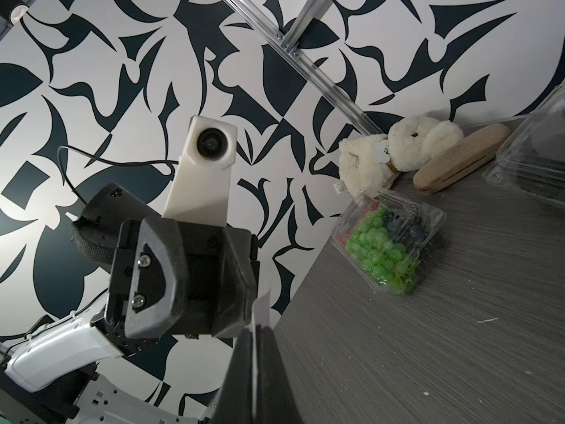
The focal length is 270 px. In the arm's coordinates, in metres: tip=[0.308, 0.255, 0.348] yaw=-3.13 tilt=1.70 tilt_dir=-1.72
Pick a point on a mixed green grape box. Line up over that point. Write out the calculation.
Mixed green grape box: at (386, 244)
Going straight down, the gripper lands: below the image
Gap right in the image: about 0.037 m
Gap up in the image: about 0.328 m
Image right, in the arm's axes = (cos(yaw), sin(yaw)) = (cos(-3.13), sin(-3.13)) = (-1.000, -0.012)
Image up, in the arm's axes = (-sin(yaw), cos(yaw)) = (0.012, -1.000)
Move = gap right * image right + gap up * image up = 0.037 * (-1.000, -0.012) + 0.328 * (0.012, -1.000) = (-0.033, -0.328) m
New position = tip + move = (0.308, 0.255) + (-0.033, -0.328) = (0.275, -0.073) m
Length of the move = sqrt((-0.033)^2 + (-0.328)^2) = 0.330 m
Lined up before the move (within 0.02 m)? 0.330 >= 0.02, so no
